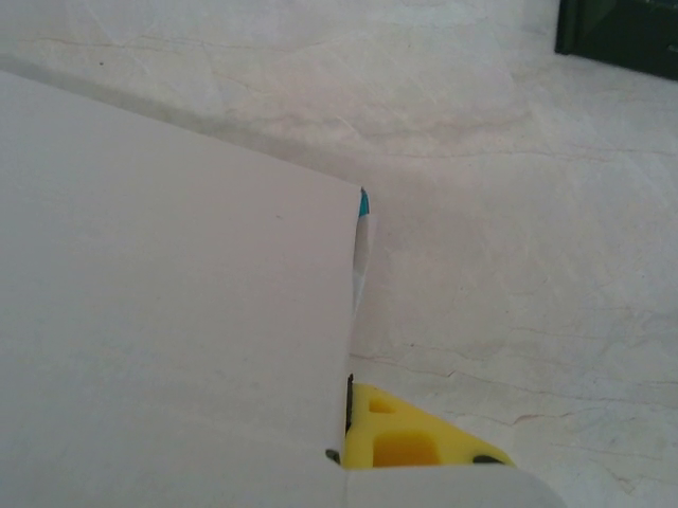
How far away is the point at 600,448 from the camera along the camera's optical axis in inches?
7.18

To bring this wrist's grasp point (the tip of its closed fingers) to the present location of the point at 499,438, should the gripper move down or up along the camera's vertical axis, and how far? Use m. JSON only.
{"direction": "down", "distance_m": 0.044}

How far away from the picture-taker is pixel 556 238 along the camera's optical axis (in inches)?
7.95

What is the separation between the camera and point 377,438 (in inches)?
2.70

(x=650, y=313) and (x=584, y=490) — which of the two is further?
(x=650, y=313)

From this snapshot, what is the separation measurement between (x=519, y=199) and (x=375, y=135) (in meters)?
0.078

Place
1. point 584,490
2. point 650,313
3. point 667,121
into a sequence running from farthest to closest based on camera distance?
point 667,121 > point 650,313 > point 584,490

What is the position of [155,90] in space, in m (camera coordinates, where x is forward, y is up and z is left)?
(0.197, 0.079, 0.085)

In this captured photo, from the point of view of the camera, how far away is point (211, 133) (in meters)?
0.195

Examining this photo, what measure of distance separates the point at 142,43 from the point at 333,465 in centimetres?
21.6

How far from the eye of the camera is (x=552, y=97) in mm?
219

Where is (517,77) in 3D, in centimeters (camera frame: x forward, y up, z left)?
(21.9, 9.4, -9.7)

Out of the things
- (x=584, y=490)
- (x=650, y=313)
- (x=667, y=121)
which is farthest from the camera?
(x=667, y=121)

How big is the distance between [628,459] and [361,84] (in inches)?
8.41

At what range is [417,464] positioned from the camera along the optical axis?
72mm

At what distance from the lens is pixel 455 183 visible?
0.203 metres

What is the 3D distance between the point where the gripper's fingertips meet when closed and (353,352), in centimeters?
8.8

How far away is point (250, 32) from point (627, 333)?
23.6 centimetres

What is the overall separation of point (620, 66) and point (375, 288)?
0.608 feet

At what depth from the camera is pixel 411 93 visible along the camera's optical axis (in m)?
0.211

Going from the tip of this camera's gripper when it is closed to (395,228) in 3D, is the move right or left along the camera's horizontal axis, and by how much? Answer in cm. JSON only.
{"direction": "right", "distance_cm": 2.7}

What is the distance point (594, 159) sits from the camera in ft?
0.701

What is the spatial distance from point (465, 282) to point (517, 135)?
8.3 cm

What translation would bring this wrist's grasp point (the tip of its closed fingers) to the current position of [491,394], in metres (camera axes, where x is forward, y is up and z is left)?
(0.090, -0.026, -0.068)

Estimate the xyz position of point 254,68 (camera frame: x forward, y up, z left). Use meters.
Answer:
(0.205, 0.093, 0.039)
